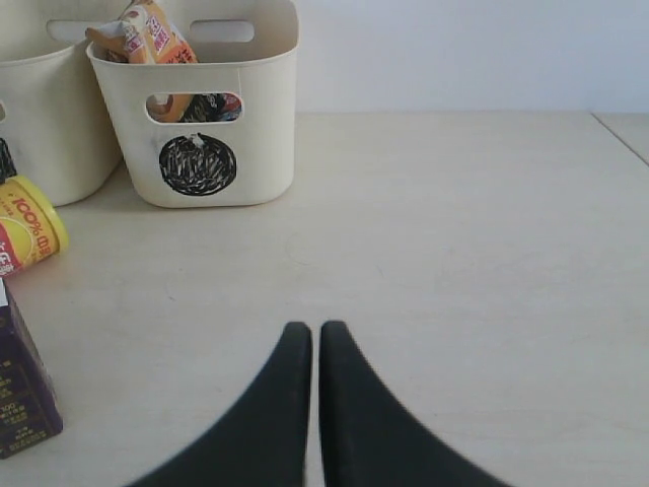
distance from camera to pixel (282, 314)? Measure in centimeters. 37.1
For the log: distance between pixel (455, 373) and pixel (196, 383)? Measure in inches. 6.6
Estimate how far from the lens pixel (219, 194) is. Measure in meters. 0.470
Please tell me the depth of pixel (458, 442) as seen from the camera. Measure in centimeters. 28.8
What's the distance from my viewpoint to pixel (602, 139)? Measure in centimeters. 60.5
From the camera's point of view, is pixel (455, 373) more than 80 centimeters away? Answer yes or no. No.
